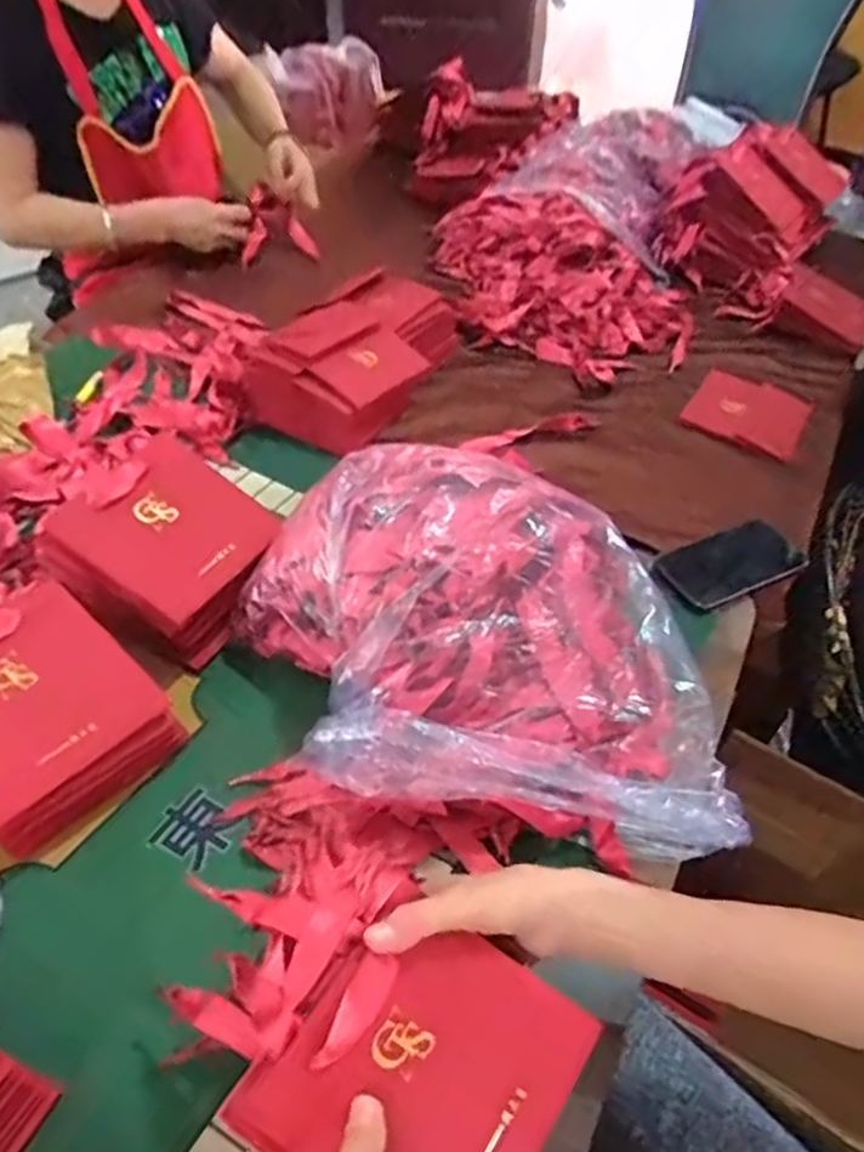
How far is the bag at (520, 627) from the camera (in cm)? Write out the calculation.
Edges: (234, 624), (718, 732)
Actual size: about 40.6 cm
Size in the image = sqrt((718 - 234)^2 + (732 - 624)^2) = 496 px
Focal length: about 770 px
Depth = focal length * actual size / size in the image = 770 * 40.6 / 496 = 63.0 cm
